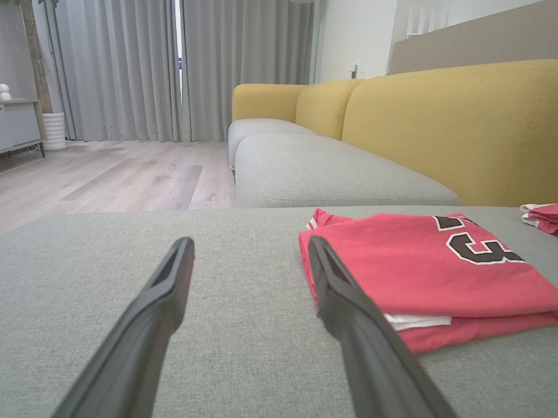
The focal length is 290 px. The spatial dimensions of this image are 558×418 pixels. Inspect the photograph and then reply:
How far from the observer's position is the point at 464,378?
0.693ft

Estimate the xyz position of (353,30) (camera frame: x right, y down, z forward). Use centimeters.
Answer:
(56.8, -138.4, 234.5)

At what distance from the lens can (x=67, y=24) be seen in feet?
9.735

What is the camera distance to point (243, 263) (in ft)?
1.034

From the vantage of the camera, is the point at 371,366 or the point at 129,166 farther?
the point at 129,166

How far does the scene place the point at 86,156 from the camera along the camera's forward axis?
100.07 inches

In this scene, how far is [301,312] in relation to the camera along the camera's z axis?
25.3cm

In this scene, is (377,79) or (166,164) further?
(166,164)

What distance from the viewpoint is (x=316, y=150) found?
1128 mm

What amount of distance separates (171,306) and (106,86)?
4021mm

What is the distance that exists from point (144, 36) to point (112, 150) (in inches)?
54.50

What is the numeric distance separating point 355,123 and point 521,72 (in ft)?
2.837

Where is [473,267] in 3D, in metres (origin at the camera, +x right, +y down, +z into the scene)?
(0.177, 0.053, 0.277)

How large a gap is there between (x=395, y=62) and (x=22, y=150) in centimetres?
327.2

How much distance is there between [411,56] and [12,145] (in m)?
2.798

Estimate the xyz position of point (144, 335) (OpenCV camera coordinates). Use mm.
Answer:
(-31, 29, 62)

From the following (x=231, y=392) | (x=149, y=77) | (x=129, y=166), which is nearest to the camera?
(x=231, y=392)

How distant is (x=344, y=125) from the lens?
171.0 centimetres

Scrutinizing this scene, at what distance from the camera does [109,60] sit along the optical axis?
10.381ft

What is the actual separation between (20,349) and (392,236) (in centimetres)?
34.3

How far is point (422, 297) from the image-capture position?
24.8cm

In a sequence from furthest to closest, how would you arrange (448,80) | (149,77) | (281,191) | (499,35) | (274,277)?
1. (149,77)
2. (499,35)
3. (448,80)
4. (281,191)
5. (274,277)
